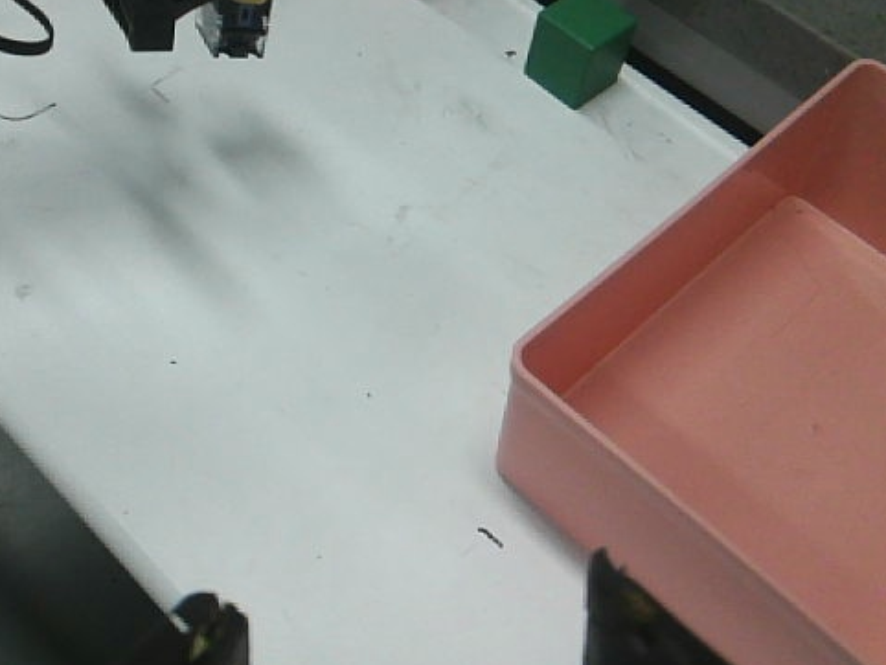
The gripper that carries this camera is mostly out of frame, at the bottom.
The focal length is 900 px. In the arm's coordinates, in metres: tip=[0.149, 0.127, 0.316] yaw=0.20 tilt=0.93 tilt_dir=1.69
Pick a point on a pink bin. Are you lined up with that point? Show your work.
Pink bin: at (749, 412)
Going straight down, the gripper lands: below the picture
Error right in the picture ≈ 0.223 m
Error up in the picture ≈ 0.230 m
Picture right, in the arm's axes = (cos(yaw), sin(yaw)) = (cos(0.20), sin(0.20)) = (0.980, 0.199)
Picture up, in the arm's axes = (-sin(yaw), cos(yaw)) = (-0.199, 0.980)
Move = error right · picture right + error up · picture up = 0.223 · (0.980, 0.199) + 0.230 · (-0.199, 0.980) = (0.173, 0.270) m
Target = tip + move = (0.149, 0.127) + (0.173, 0.270) = (0.322, 0.397) m
Distance to move = √(0.173² + 0.270²) = 0.321 m
Lined up (within 0.02 m)? 0.321 ≥ 0.02, so no
